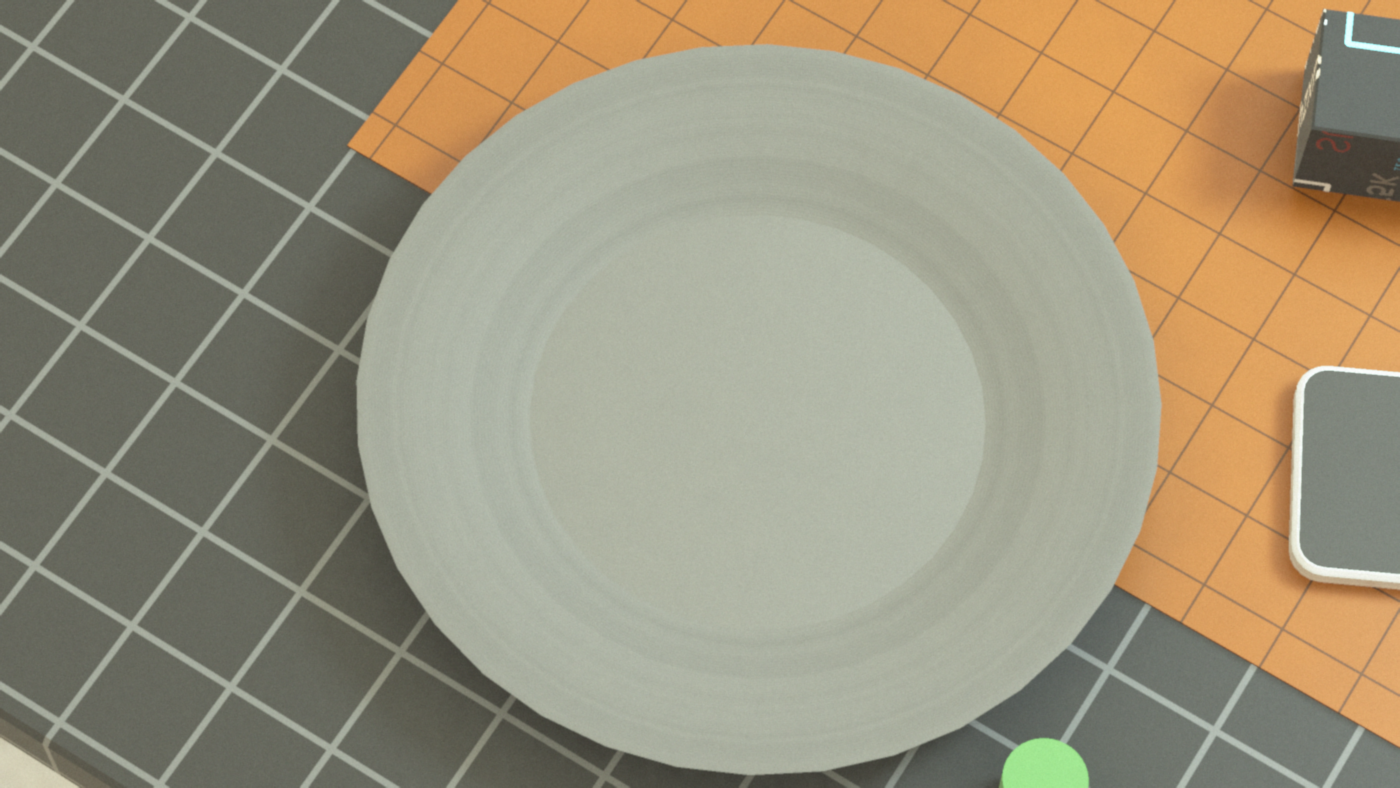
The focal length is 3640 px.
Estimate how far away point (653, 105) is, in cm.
113.3
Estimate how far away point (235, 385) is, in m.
1.111
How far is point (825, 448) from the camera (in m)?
1.099
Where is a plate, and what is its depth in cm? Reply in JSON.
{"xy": [758, 409], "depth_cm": 110.4}
